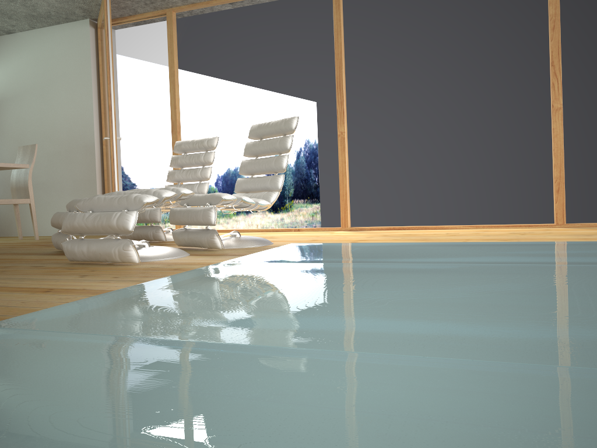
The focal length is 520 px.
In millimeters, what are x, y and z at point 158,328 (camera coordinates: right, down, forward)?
(-374, 322, 1385)

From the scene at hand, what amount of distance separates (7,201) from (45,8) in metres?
2.08

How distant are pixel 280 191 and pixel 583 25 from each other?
9.47ft

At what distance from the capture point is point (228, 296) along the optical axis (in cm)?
181

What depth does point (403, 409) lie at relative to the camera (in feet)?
2.64

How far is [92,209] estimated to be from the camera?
3064 millimetres

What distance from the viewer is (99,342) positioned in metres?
1.27

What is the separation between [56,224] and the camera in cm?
376

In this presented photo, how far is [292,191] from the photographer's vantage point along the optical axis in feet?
17.1

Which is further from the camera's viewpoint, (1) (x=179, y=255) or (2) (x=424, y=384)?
(1) (x=179, y=255)

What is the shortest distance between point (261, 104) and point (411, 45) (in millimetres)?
1584

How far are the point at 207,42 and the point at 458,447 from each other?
5373mm

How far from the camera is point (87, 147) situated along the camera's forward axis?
590 centimetres

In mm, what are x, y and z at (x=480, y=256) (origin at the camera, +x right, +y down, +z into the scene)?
(928, 247, 2640)

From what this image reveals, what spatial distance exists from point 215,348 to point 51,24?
602 cm

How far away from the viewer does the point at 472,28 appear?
458cm

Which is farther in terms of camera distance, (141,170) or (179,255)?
(141,170)

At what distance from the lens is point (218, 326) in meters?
1.39

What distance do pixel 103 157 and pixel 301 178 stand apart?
7.86 feet

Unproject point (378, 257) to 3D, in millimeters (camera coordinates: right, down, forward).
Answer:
(431, 264, 2778)

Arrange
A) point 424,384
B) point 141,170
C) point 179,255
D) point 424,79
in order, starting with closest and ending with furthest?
point 424,384 < point 179,255 < point 424,79 < point 141,170

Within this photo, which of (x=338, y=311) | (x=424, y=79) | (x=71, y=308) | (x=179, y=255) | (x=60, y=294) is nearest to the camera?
(x=338, y=311)

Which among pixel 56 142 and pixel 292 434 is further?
pixel 56 142
